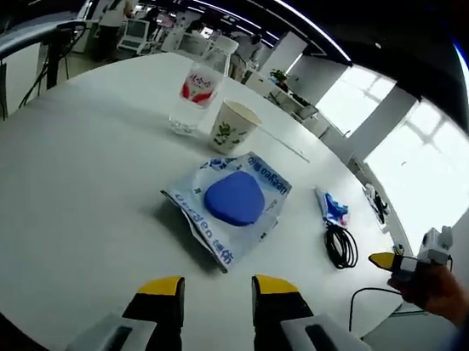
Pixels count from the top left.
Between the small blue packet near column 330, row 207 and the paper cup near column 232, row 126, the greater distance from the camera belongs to the small blue packet.
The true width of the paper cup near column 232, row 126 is 5.9 cm.
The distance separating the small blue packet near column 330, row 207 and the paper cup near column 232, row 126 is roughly 32.4 cm.
